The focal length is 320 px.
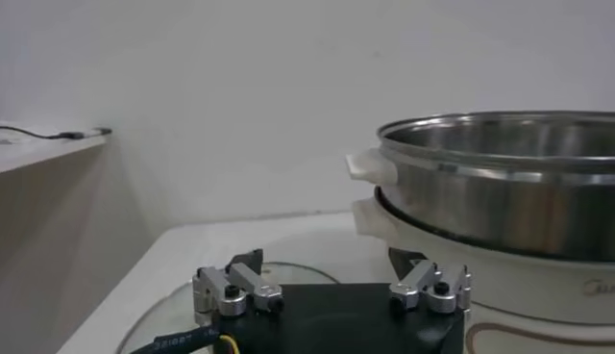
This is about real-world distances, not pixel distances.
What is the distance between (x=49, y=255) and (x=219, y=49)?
1.960ft

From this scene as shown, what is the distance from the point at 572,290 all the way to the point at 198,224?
634mm

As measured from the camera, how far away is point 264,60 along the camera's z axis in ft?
1.987

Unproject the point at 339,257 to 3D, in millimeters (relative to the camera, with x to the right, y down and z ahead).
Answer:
(48, 128, 524)

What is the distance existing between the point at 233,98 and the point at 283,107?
0.102m

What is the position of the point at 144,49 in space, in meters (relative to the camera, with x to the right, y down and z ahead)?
(-0.313, -0.245, 0.590)

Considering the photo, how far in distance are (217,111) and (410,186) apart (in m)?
0.463

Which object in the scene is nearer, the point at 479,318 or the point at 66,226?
the point at 479,318

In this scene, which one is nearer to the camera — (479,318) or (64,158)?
(479,318)

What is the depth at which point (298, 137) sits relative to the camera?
65.2 cm

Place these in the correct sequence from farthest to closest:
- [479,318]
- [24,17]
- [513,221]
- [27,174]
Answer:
1. [27,174]
2. [24,17]
3. [479,318]
4. [513,221]

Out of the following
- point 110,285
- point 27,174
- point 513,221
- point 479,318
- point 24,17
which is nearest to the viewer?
point 513,221

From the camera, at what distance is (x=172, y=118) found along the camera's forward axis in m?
0.630

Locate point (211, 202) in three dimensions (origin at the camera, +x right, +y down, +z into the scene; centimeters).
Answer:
(-21.4, 4.9, 68.4)

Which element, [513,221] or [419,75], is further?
[419,75]

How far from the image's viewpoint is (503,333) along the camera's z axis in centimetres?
25.5

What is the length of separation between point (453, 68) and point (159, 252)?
0.666 m

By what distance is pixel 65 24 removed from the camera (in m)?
0.571

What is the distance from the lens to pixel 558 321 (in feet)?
0.788

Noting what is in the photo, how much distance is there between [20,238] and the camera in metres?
0.687

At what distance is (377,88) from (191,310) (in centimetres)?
50.7

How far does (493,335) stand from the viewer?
0.259m

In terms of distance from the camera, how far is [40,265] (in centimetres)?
70.8
